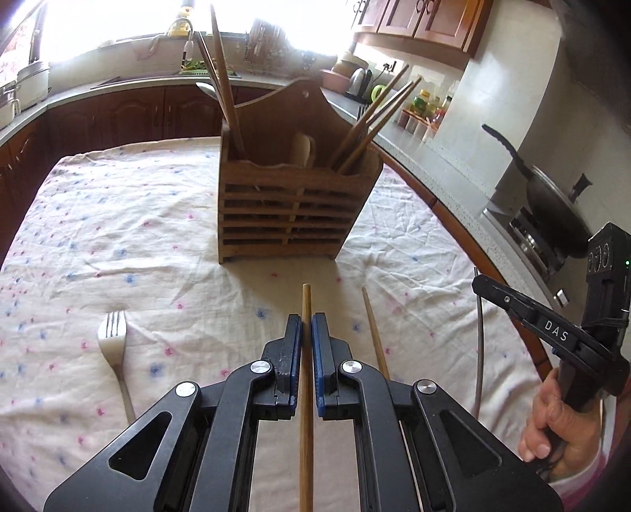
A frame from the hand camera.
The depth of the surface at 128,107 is 29.6 inches.
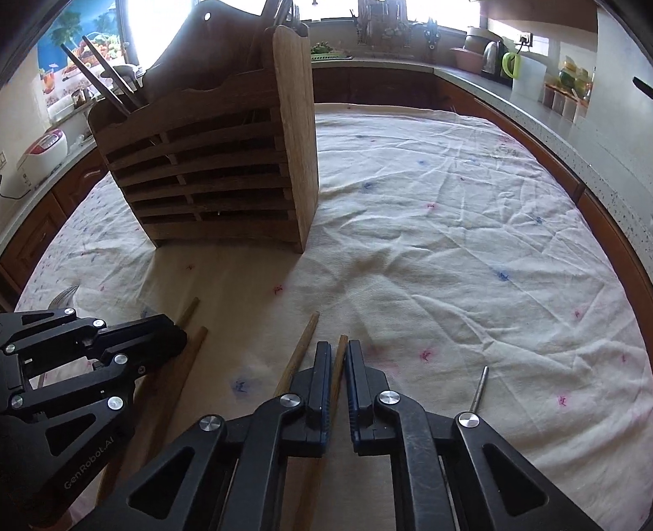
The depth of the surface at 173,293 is 6.2 inches.
